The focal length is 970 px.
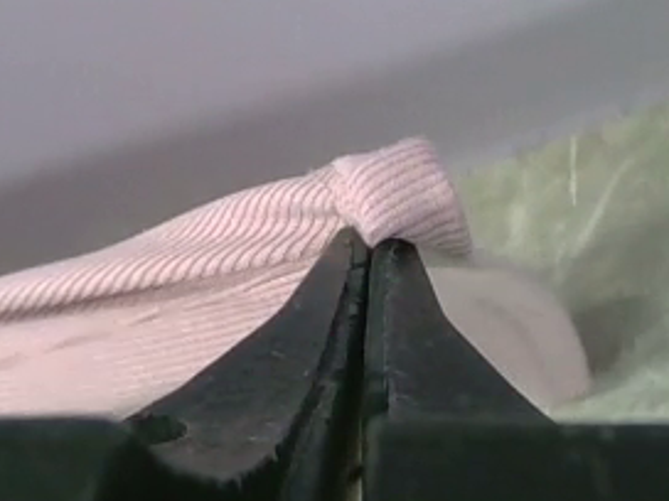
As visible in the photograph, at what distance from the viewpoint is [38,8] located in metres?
0.293

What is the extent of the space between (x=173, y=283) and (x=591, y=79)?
0.827ft

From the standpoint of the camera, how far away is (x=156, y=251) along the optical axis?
0.589ft

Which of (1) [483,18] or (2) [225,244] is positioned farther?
(1) [483,18]

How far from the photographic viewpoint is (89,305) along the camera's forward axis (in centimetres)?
19.1

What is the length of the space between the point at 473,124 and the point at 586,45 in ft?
0.225

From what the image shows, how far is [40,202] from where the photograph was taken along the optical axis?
0.432 meters

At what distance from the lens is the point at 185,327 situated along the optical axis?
184 millimetres

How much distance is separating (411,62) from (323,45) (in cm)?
3.8

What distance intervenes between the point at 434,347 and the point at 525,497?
0.215ft

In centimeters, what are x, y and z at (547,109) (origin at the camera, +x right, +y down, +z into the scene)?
(9.1, -6.0, 40.4)

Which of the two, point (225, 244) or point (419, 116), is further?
point (419, 116)

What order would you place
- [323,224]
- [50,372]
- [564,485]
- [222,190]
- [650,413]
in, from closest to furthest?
[564,485] < [323,224] < [50,372] < [650,413] < [222,190]

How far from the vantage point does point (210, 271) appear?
17.7cm

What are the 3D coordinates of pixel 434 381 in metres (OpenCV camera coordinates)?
(0.009, 0.012, 0.090)

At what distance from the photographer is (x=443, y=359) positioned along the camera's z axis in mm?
95

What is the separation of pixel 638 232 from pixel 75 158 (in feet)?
0.764

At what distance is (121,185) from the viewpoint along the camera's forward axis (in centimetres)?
42.6

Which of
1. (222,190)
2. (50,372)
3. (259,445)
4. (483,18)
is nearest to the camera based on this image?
(259,445)

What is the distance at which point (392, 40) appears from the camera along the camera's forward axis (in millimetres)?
337

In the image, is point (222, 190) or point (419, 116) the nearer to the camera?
point (419, 116)

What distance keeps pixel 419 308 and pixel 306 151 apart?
1.021 feet

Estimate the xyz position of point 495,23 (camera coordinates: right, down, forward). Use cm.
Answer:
(5.7, -8.0, 33.3)
